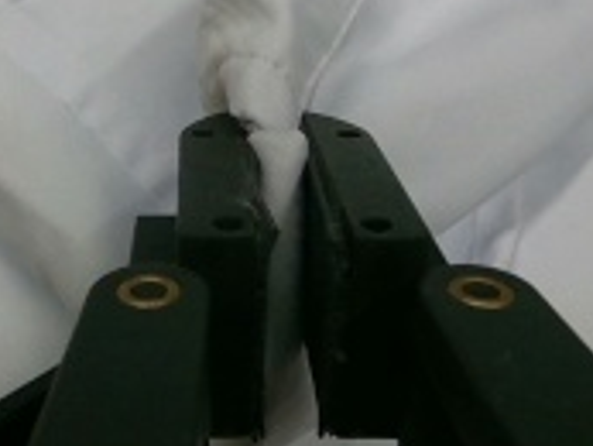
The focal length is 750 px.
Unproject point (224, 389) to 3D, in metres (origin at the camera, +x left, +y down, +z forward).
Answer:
(0.008, 0.018, 0.083)

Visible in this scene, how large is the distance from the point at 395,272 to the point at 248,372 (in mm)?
19

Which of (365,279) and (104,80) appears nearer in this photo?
(365,279)

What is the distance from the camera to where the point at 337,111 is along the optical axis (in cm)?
14.2

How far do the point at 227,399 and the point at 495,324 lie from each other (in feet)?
0.097

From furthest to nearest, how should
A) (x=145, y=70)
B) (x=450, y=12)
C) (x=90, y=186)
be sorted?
(x=450, y=12) > (x=145, y=70) > (x=90, y=186)

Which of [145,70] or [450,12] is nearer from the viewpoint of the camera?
[145,70]

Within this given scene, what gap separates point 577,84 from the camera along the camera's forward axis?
156 millimetres

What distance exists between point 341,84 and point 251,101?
0.050 m

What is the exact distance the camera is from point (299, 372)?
9.8 centimetres

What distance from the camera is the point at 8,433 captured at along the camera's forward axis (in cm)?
6.6

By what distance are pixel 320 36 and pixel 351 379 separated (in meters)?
0.078

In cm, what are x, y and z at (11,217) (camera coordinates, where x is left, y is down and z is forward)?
(4.5, -0.1, 11.2)

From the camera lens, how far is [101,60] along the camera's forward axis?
0.455ft

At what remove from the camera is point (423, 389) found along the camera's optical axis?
8.1 centimetres

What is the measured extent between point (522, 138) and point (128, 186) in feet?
0.253

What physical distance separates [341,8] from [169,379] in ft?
0.343

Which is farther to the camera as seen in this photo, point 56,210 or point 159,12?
point 159,12

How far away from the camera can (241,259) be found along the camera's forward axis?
0.081 metres

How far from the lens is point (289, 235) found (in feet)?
0.315

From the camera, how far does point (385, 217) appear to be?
0.278ft

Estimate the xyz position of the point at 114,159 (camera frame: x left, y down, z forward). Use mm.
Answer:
(31, -11, 124)

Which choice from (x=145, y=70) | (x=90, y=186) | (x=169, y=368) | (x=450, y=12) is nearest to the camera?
(x=169, y=368)
